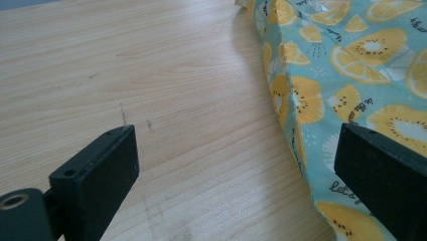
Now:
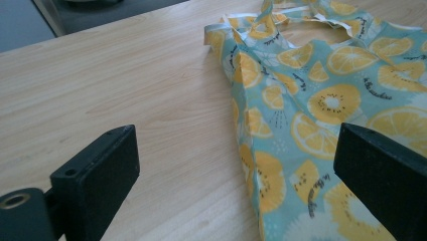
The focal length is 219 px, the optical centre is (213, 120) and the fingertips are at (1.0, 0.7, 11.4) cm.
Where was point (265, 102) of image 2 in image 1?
[302, 37]
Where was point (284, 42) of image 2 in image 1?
[317, 5]
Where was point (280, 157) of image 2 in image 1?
[318, 80]
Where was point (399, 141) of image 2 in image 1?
out of view
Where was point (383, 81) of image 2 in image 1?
out of view
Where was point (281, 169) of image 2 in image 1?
[319, 91]
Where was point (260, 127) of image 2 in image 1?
[296, 56]
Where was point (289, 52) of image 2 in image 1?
[322, 14]
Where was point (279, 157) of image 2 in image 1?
[317, 80]
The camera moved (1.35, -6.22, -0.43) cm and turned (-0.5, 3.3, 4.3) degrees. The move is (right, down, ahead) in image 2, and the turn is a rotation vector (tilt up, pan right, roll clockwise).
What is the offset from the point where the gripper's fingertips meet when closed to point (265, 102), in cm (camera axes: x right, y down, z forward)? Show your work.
Match in image 1: (302, 37)
Lens distortion: small
Corrected for the turn = (302, 37) rotated by (0.5, -3.3, -4.3) degrees = (282, 31)
Shift in y = 31 - 102 = -71 px
Pixels from centre = 31 - 120 = -89 px
Depth = (focal length × move down - pixels from centre × move ahead) / shift = (219 × (-6.22) - (-89) × (-0.43)) / (-71) = (-1362.18 - 38.27) / (-71) = -1400.45 / (-71) = 19.7 cm
Right of the camera = (x - centre x) × depth / focal length = (265 - 213) × 19.7 / 219 = 4.7 cm
Down from the camera = (y - centre y) × depth / focal length = (102 - 120) × 19.7 / 219 = -1.6 cm
From the fingertips = (right, down, depth) - fingertips = (4.7, -1.6, 19.7) - (1.0, 0.7, 11.4) = (3.7, -2.3, 8.3) cm
Between the fingers? no
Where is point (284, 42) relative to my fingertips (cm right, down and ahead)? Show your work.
Match in image 1: (317, 5)
Lens distortion: small
Corrected for the turn = (317, 5) rotated by (0.5, -3.3, -4.3) degrees = (294, -2)
Shift in y = -2 - 42 = -44 px
Pixels from centre = -2 - 120 = -122 px
Depth = (focal length × move down - pixels from centre × move ahead) / shift = (219 × (-6.22) - (-122) × (-0.43)) / (-44) = (-1362.18 - 52.46) / (-44) = -1414.64 / (-44) = 32.2 cm
Right of the camera = (x - centre x) × depth / focal length = (284 - 213) × 32.2 / 219 = 10.4 cm
Down from the camera = (y - centre y) × depth / focal length = (42 - 120) × 32.2 / 219 = -11.5 cm
From the fingertips = (right, down, depth) - fingertips = (10.4, -11.5, 32.2) - (1.0, 0.7, 11.4) = (9.4, -12.2, 20.8) cm
Between the fingers? no
